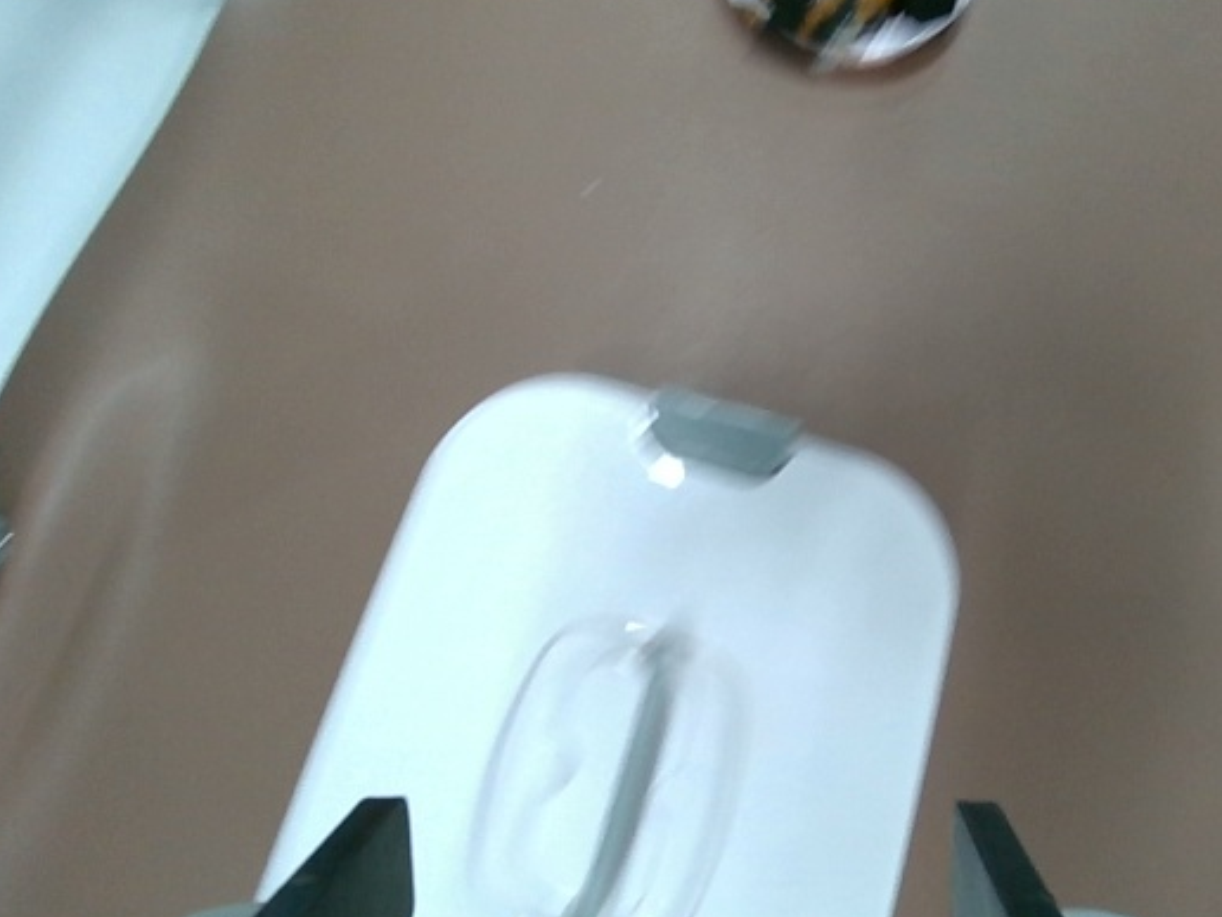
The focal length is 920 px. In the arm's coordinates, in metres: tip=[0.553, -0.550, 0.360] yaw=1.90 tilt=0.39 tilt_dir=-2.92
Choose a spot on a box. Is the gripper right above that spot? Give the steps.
Box: at (683, 546)
Spot straight below the gripper: (694, 817)
Error right in the picture ≈ -0.005 m
Error up in the picture ≈ 0.110 m
Picture right, in the arm's axes = (cos(yaw), sin(yaw)) = (cos(1.90), sin(1.90)) = (-0.323, 0.946)
Picture up, in the arm's axes = (-sin(yaw), cos(yaw)) = (-0.946, -0.323)
Move = error right × picture right + error up × picture up = -0.005 × (-0.323, 0.946) + 0.110 × (-0.946, -0.323) = (-0.102, -0.040) m
Goal = tip + move = (0.553, -0.550) + (-0.102, -0.040) = (0.451, -0.590) m
Length of the move = √((-0.102)² + (-0.040)²) = 0.110 m
Lined up (within 0.02 m)? 0.110 ≥ 0.02, so no
